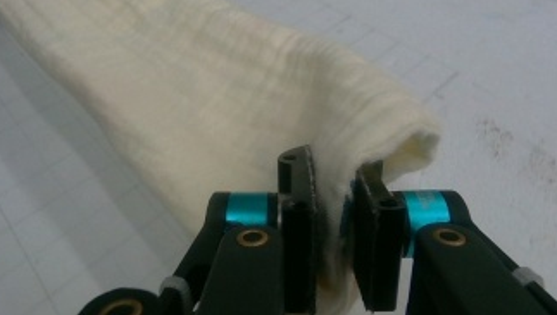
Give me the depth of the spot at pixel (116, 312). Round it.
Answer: Approximately 6 cm.
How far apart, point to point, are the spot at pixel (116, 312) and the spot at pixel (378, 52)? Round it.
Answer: That's roughly 20 cm.
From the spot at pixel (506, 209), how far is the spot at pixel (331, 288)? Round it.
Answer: Straight line: 10 cm.
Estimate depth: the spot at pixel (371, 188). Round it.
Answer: The spot at pixel (371, 188) sits about 8 cm away.
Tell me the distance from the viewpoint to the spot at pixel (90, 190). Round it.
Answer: 17 cm or so.
